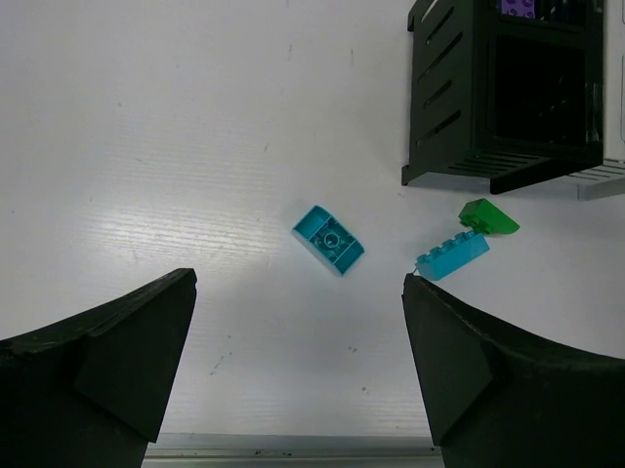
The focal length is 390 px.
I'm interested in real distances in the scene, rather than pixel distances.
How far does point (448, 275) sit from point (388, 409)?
5.79 inches

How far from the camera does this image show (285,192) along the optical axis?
373 mm

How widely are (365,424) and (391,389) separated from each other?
0.136ft

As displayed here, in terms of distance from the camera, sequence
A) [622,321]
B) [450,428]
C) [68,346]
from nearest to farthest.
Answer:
[68,346] → [450,428] → [622,321]

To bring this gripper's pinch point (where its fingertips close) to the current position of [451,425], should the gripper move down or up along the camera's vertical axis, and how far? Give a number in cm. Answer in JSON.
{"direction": "down", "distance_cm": 3.1}

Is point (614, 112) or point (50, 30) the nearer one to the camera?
point (614, 112)

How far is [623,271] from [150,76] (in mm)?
539

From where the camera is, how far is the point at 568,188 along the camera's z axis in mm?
419

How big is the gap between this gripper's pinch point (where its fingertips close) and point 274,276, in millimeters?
219

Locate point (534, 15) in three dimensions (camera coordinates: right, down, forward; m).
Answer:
(0.192, -0.193, 0.328)

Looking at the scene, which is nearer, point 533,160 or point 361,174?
point 533,160

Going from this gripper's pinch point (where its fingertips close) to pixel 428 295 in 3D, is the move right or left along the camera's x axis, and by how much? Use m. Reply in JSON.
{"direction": "right", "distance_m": 0.042}

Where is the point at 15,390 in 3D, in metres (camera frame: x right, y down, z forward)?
(-0.048, 0.025, 0.061)

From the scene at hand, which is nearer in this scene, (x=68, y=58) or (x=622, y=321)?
(x=68, y=58)

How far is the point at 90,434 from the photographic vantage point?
0.267 ft

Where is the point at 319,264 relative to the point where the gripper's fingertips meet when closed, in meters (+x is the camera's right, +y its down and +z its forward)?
(0.013, 0.010, 0.224)

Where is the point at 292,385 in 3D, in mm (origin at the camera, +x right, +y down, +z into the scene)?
(-19, 140, 362)

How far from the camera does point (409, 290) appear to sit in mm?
140

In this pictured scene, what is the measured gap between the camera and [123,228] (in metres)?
0.349

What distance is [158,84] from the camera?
362 millimetres

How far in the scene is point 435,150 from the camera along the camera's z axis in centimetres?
31.9

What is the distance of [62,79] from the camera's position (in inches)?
13.78

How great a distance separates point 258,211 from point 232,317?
10.3 cm

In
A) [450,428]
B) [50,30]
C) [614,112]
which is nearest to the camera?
[450,428]

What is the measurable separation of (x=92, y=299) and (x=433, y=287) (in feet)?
1.061

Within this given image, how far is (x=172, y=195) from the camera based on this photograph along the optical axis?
0.357 meters

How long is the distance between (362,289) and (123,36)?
334mm
